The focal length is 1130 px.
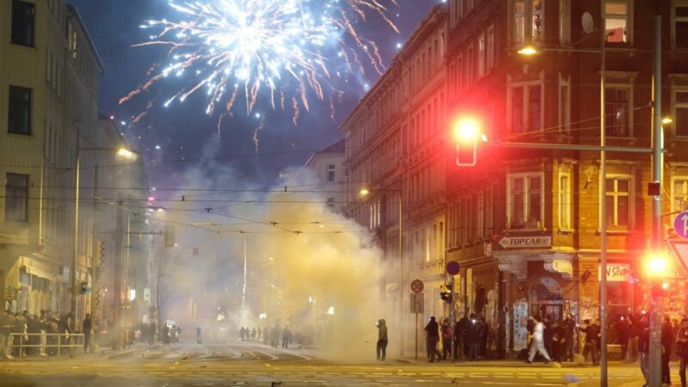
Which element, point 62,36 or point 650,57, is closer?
point 650,57

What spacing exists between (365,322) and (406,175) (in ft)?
40.3

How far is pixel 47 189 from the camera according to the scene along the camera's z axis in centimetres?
5562

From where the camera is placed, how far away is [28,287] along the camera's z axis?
178ft

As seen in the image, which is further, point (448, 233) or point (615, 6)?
point (448, 233)

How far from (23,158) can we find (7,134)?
135cm

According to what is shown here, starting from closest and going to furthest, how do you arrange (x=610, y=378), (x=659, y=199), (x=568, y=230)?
(x=659, y=199) → (x=610, y=378) → (x=568, y=230)

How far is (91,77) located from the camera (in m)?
79.9

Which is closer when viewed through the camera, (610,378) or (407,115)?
(610,378)

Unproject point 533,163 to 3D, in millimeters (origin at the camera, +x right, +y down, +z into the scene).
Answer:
(7828, -1225, 46594)

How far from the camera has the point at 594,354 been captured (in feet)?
137

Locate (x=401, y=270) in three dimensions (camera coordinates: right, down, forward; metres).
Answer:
(2.81, 3.79, 55.53)

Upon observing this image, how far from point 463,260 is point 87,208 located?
92.2ft

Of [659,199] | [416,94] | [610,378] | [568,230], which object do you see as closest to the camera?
[659,199]

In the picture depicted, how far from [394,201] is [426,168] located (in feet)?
41.8

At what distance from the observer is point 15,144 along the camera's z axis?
4906 centimetres

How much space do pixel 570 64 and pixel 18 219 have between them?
2439 cm

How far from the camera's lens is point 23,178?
49.5 m

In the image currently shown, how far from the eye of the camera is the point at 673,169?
47094mm

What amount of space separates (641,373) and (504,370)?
14.6ft

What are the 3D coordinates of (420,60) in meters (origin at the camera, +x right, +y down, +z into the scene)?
(4.66, -8.05, 68.38)

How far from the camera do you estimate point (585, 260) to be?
46438 mm

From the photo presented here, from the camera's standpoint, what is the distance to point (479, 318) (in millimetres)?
46438
